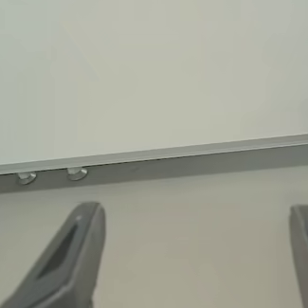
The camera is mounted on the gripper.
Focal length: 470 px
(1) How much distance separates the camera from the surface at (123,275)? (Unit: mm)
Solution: About 683 millimeters.
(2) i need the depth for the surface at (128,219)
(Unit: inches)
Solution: About 30.6 inches.
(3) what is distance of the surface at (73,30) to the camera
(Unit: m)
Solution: About 0.675 meters.
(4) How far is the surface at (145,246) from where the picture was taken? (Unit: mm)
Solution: About 719 millimeters.
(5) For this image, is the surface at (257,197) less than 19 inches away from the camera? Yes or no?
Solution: No.
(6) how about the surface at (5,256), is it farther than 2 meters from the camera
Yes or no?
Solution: No.
